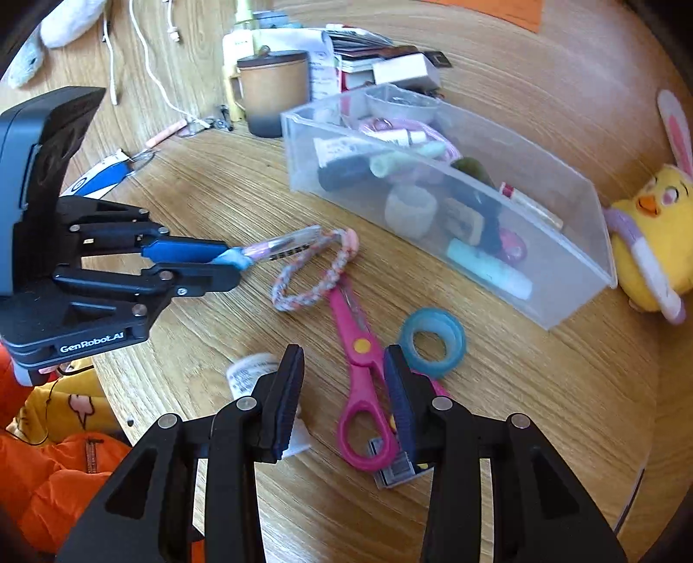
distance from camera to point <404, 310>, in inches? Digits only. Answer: 6.5
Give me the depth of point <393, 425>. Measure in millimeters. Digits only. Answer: 124
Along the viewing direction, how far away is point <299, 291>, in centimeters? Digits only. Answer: 17.2
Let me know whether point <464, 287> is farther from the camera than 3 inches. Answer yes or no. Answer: yes
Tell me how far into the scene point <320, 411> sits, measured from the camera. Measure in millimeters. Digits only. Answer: 130
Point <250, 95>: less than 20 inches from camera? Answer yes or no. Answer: yes
